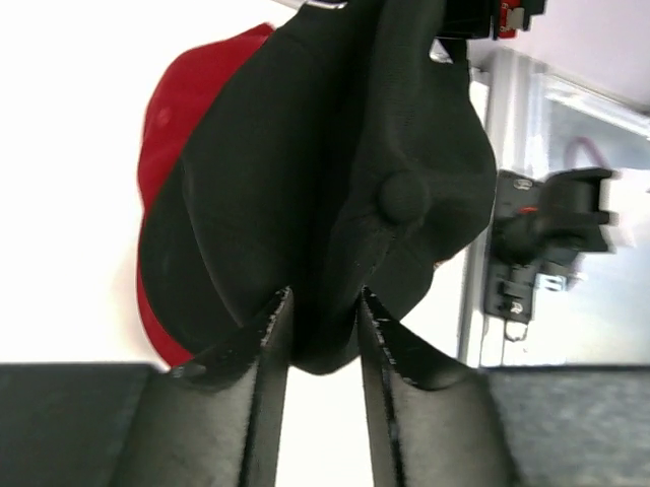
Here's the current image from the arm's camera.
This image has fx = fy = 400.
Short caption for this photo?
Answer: Gripper over a black and red cap
closer one? the black cap @ (306, 152) / the point at (353, 248)
Answer: the point at (353, 248)
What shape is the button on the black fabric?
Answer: Round
At what distance from the camera does the point at (214, 232) appear, in centimetres?
Answer: 15.2 cm
Find the distance between the point at (353, 248) and the black cap @ (306, 152). Use centimetres.
Answer: 5.2 cm
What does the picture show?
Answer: A robot's dark gripper fingers point at a black fabric item with red edging, which looks like a cap, on a white surface, with a black device and a clear-looking panel at the right.
